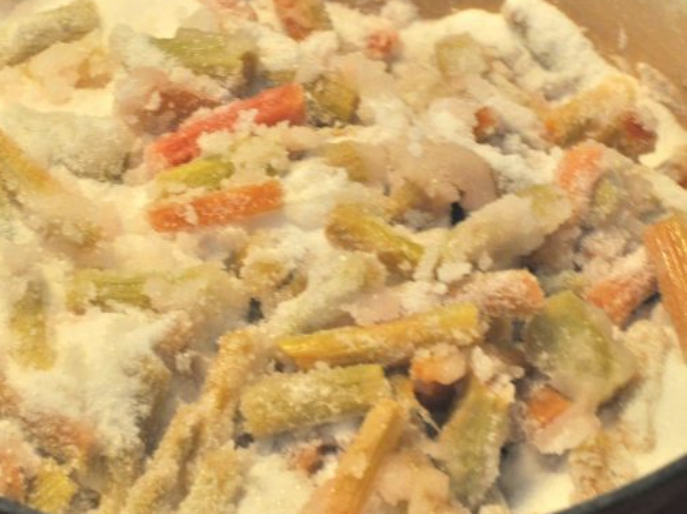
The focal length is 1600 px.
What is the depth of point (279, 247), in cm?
43.9
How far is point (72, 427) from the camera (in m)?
0.403
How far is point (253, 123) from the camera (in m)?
0.473
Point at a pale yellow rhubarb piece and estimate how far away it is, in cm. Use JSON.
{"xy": [385, 339], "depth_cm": 41.4}
